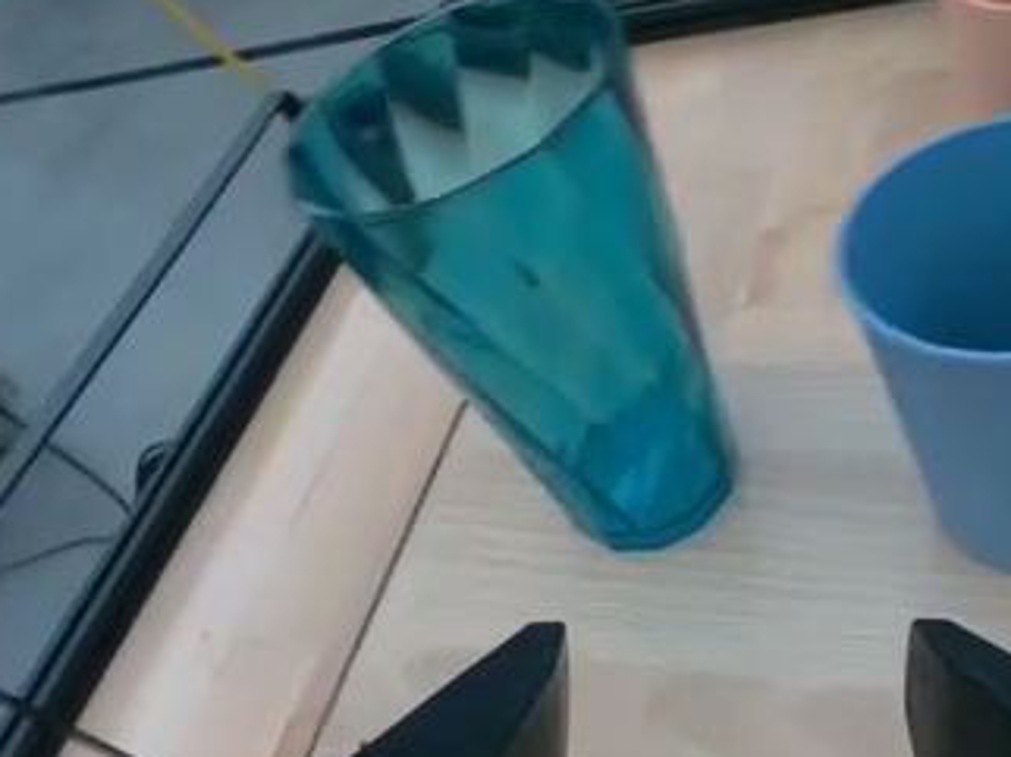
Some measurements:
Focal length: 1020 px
Input: Measure the width of the teal tumbler near (x=519, y=98) from the image.
Output: 7.3 centimetres
Input: Report the longest visible dimension of the teal tumbler near (x=519, y=98).
Output: 14.5 centimetres
